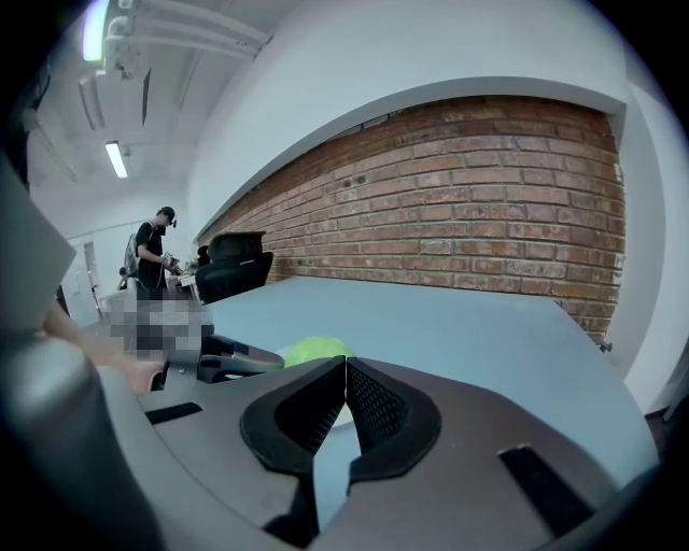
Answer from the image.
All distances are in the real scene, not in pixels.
Let me check the distance from the point at (452,405) to the point at (215,169).
Answer:
Approximately 2.11 m.
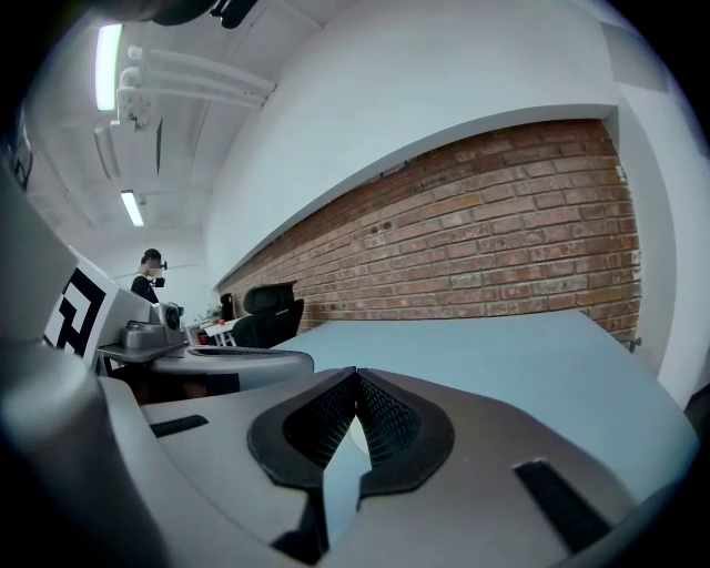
Let me check the distance from the point at (264,172) to the point at (381,171).
Answer:
Approximately 0.94 m.
